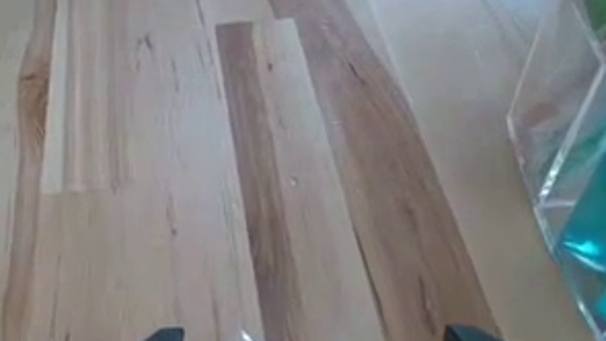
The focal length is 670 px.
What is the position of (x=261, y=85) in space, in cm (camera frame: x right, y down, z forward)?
(-2.1, -4.3, 34.3)

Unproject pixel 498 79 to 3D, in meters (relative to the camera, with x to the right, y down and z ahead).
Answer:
(0.099, -0.046, 0.354)

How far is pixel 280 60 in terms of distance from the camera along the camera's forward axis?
0.358 meters

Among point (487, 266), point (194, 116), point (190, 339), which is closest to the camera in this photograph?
point (190, 339)

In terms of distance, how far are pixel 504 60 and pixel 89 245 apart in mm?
233

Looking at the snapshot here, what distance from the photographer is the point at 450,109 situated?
1.104ft

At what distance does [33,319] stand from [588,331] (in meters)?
0.212

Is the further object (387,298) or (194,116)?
(194,116)

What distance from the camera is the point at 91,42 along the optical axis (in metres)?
0.362

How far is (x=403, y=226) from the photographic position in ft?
0.936

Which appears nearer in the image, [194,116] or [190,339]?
[190,339]

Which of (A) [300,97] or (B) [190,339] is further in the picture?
(A) [300,97]

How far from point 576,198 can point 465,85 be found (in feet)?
0.275

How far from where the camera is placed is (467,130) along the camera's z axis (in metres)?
0.327

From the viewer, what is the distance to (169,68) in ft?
1.145

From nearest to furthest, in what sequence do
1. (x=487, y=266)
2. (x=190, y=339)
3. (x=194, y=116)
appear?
1. (x=190, y=339)
2. (x=487, y=266)
3. (x=194, y=116)

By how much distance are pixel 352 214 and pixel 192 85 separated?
4.42 inches

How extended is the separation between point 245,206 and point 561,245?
0.438ft

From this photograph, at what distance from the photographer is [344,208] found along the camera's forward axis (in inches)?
11.42

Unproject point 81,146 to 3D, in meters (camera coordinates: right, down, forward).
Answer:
(-0.104, -0.011, 0.309)

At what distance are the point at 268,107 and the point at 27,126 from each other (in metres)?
0.117

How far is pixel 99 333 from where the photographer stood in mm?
243

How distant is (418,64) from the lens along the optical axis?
35.9 centimetres
